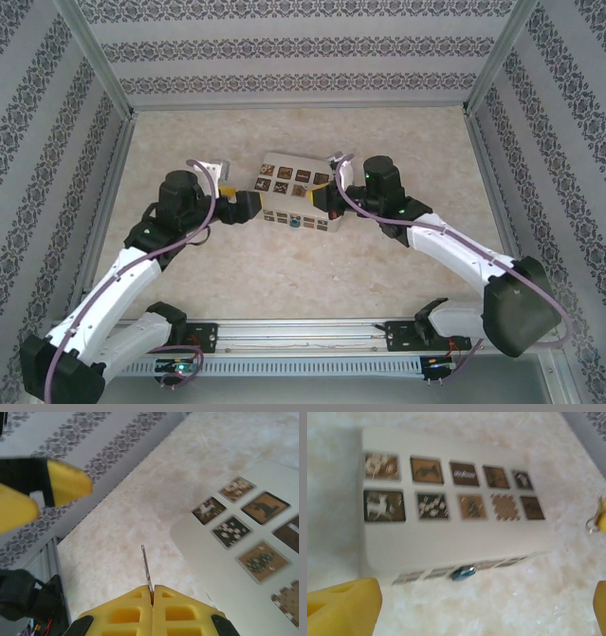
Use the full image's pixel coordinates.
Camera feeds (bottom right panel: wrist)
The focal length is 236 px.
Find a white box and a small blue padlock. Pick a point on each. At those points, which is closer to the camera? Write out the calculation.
White box: pixel (447, 534), depth ≈ 25.9 cm
Small blue padlock: pixel (462, 572), depth ≈ 29.6 cm
Comparison: 25.9 < 29.6
Closer: white box
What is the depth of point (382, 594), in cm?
27.4
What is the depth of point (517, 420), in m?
0.620
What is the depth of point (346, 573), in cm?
26.6
